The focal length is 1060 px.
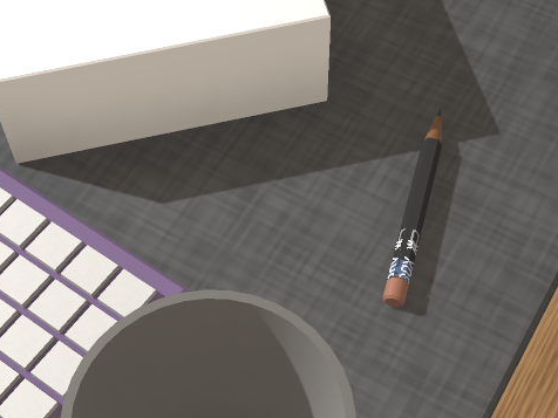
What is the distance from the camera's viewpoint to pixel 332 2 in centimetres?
51.0

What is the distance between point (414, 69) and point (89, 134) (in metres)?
0.150

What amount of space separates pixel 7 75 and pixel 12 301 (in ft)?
0.293

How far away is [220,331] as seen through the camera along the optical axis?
0.326 meters

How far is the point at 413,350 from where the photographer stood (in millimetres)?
410

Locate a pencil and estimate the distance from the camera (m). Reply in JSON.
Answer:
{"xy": [414, 217], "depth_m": 0.434}

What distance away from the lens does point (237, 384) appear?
0.349 meters

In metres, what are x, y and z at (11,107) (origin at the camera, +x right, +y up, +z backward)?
(-0.109, 0.042, -0.429)

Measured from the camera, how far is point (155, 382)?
0.336m

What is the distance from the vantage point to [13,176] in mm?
442

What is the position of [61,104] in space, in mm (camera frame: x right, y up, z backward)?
(-90, 43, -435)

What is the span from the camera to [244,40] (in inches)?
16.94

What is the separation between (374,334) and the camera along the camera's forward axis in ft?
1.359
